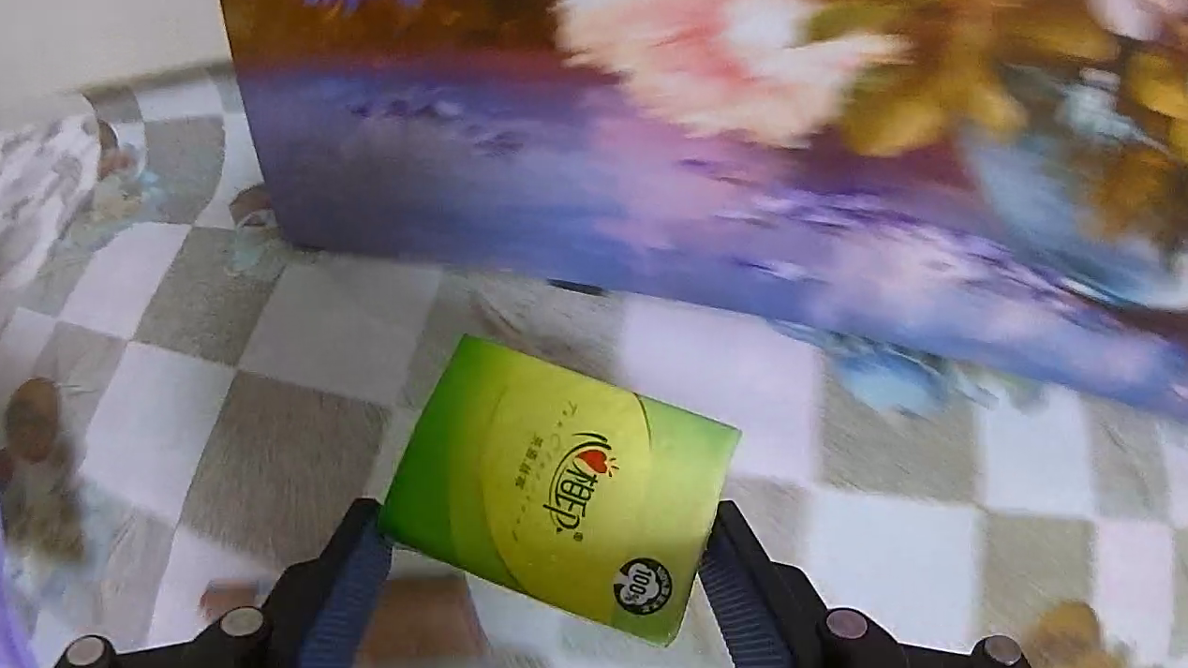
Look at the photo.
For the green tissue pack near x=575, y=492 to reach the flower painting near x=872, y=19, which vertical direction in the image does it need to move?
A: down
B: up
B
quick one: does the flower painting near x=872, y=19 move right or left to get to the green tissue pack near x=575, y=492?
A: right
B: left
B
Looking at the gripper camera image, is the green tissue pack near x=575, y=492 wider than 3 centimeters?
A: No
B: Yes
B
